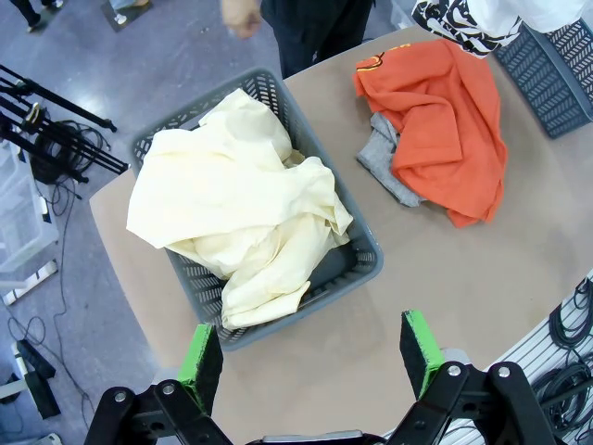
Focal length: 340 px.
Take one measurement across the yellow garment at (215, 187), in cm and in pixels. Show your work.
True size ≈ 25.3 cm
Edges: (161, 132), (307, 279)
Apparent size = √((307 - 161)² + (279 - 132)²) = 207 px
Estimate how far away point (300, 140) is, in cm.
43.6
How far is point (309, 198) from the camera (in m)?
0.341
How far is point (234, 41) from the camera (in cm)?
150.7
